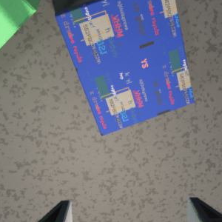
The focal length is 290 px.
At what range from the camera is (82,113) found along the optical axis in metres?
0.320

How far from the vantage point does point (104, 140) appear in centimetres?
33.9

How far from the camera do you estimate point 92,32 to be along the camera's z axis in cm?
26.4

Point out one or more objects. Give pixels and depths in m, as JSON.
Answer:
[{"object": "box", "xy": [128, 54], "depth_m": 0.279}]

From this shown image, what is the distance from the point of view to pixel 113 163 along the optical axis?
1.167ft

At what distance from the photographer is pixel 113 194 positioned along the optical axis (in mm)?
376

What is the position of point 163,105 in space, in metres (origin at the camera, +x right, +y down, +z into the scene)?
(0.056, -0.006, 0.308)

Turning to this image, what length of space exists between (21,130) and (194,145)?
0.207 m

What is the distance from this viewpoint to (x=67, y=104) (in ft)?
1.025

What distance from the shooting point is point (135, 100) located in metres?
0.300

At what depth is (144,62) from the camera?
0.285m

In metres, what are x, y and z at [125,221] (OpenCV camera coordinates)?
(0.020, 0.152, 0.400)
